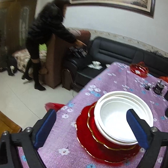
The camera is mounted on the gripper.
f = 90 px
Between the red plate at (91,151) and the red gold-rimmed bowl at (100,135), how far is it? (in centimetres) 4.2 centimetres
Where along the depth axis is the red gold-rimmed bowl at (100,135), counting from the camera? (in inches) 7.0 inches
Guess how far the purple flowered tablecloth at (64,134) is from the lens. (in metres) 0.231 metres
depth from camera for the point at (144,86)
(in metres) 0.501 metres
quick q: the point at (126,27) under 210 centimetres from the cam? Yes
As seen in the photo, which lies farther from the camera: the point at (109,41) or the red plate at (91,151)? The point at (109,41)
